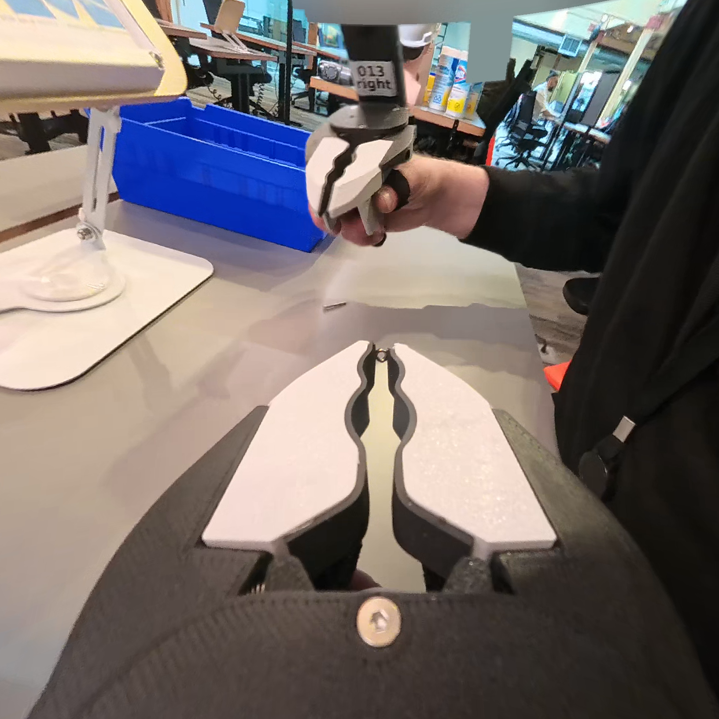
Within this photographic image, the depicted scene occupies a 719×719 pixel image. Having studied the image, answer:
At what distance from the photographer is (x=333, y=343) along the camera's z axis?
14.18 inches

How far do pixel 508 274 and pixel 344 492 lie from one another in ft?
1.938

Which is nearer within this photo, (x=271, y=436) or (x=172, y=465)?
(x=271, y=436)

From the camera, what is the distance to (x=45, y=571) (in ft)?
0.596

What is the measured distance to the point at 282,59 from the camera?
3.663 m

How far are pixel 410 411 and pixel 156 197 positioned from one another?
541mm

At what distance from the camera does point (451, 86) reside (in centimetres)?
159.0

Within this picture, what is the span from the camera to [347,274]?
0.474 metres

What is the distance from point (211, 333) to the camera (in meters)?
0.339

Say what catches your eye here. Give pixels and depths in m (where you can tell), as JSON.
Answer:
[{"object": "tiny nut", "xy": [381, 355]}, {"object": "grey table", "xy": [96, 433], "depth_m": 0.244}]

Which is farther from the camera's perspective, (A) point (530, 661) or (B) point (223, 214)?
(B) point (223, 214)

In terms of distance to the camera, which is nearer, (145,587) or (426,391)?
(145,587)

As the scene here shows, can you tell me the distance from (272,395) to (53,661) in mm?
181

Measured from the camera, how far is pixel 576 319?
2.126 metres

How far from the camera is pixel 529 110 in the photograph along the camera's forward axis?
189.57 inches

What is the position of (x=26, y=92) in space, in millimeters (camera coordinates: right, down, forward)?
(-195, -156, 230)

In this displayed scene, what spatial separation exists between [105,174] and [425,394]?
1.299 ft

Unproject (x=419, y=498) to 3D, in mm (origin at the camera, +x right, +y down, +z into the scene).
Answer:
(12, 28, 69)
